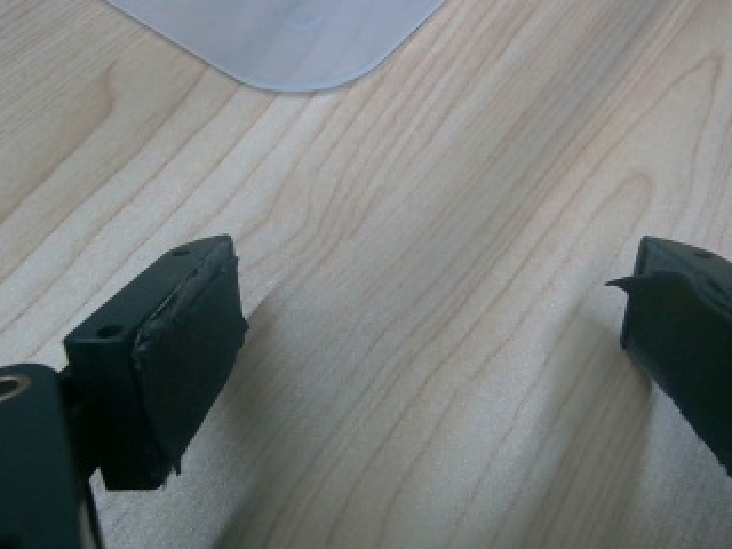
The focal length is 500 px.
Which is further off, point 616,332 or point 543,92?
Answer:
Point 543,92
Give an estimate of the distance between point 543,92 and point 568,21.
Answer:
0.029 meters
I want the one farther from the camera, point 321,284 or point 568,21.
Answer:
Point 568,21
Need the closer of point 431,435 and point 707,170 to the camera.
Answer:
Point 431,435
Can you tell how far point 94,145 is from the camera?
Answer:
0.127 meters
